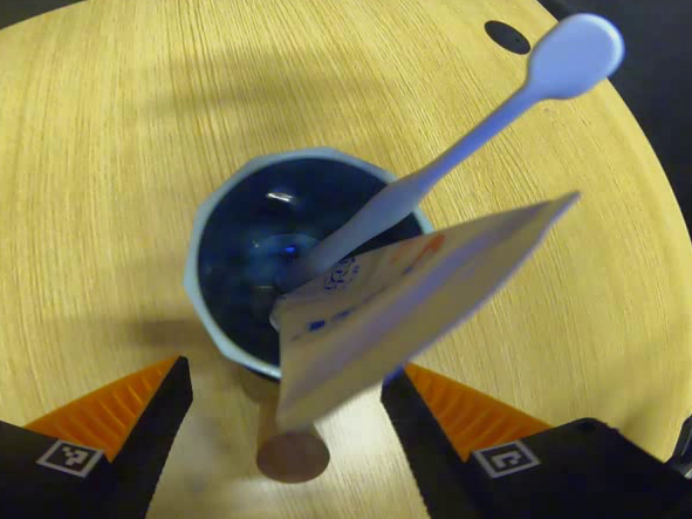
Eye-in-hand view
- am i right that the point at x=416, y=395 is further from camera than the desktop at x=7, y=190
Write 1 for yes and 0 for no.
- 0
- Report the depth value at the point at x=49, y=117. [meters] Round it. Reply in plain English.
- The point at x=49, y=117 has a depth from the camera of 0.20 m.
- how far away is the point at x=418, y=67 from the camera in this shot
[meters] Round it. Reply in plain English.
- The estimated depth of the point at x=418, y=67 from the camera is 0.28 m.
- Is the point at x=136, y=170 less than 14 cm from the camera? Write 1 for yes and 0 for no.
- 0
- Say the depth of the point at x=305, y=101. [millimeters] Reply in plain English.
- The range from the camera to the point at x=305, y=101 is 248 mm.
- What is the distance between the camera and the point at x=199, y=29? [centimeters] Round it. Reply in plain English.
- From where the picture was taken, the point at x=199, y=29 is about 24 cm away.
